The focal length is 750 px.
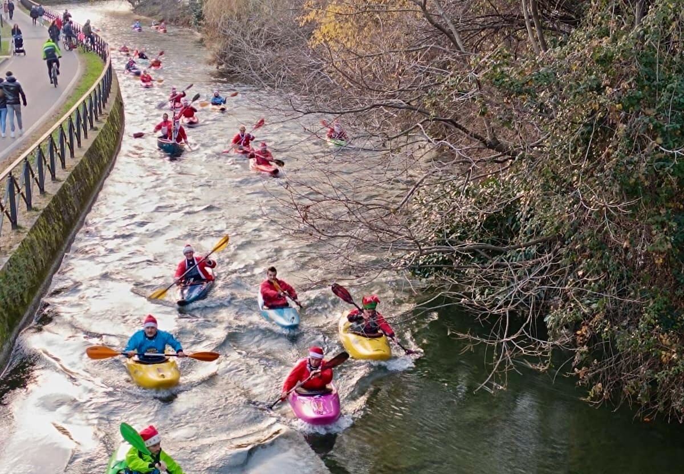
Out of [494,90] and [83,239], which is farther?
[83,239]

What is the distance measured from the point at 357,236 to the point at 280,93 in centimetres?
608

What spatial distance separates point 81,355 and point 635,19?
34.2 ft

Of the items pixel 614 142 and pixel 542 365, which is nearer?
pixel 614 142

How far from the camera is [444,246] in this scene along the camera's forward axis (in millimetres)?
12609

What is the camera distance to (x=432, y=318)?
50.2 ft

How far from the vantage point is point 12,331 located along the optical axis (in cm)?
1305

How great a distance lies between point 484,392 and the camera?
12.8 m

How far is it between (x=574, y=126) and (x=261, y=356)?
6.73 metres

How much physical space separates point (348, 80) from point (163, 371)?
6.15 meters

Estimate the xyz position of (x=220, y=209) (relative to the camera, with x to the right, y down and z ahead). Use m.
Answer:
(-3.38, -0.77, 20.75)

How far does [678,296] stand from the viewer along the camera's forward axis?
400 inches

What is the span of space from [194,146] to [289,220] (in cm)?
847

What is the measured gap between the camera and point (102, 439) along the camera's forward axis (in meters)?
10.9

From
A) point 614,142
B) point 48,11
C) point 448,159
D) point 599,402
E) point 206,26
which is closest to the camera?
point 614,142

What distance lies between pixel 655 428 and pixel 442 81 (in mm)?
6655

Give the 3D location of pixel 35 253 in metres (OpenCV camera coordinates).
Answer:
(-6.02, 0.32, 14.66)

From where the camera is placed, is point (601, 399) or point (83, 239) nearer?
point (601, 399)

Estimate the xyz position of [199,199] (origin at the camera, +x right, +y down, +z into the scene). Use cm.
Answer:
(-411, -109, 2147)

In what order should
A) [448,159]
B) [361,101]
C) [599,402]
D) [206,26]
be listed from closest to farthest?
1. [599,402]
2. [361,101]
3. [448,159]
4. [206,26]

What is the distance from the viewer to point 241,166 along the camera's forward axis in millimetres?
24359

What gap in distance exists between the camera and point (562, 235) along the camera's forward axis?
38.4 ft

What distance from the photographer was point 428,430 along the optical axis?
1154cm
